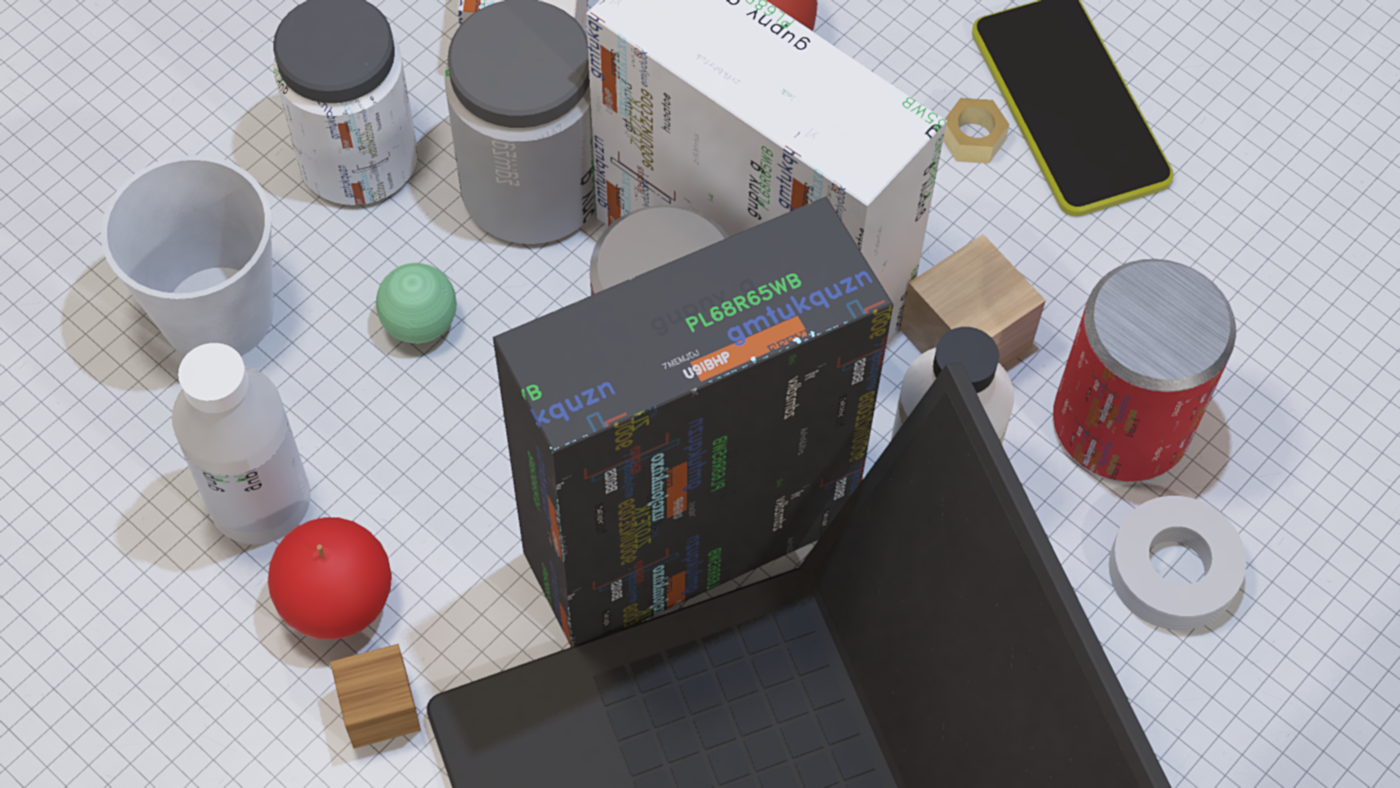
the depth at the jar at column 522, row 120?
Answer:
About 44.3 inches.
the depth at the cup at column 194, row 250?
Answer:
About 47.3 inches.
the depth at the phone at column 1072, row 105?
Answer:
About 50.0 inches.
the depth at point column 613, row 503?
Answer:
About 39.0 inches.
